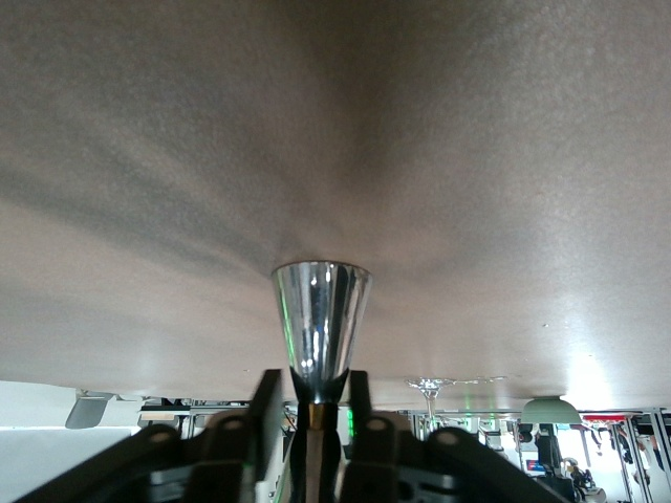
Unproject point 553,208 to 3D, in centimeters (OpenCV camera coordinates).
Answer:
(5.7, -1.3, 10.8)

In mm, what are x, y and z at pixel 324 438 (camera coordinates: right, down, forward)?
(-5, 64, 142)

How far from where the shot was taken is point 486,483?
92 mm

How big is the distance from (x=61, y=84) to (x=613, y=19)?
86 millimetres

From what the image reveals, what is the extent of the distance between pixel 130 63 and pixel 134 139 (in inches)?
0.82

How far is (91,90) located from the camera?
2.71 inches

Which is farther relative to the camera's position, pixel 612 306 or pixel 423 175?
pixel 612 306

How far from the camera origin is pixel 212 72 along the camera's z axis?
0.065 m

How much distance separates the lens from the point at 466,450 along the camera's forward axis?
105mm

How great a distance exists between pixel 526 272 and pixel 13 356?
1.393ft

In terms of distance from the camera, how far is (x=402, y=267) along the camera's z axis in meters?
0.149

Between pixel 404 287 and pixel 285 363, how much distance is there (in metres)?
0.242

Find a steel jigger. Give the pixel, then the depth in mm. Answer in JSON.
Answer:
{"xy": [320, 320], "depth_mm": 146}

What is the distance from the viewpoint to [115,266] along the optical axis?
14.8 centimetres

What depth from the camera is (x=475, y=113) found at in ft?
0.244

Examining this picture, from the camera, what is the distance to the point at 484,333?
0.263 meters

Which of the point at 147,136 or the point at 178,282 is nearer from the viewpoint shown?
the point at 147,136
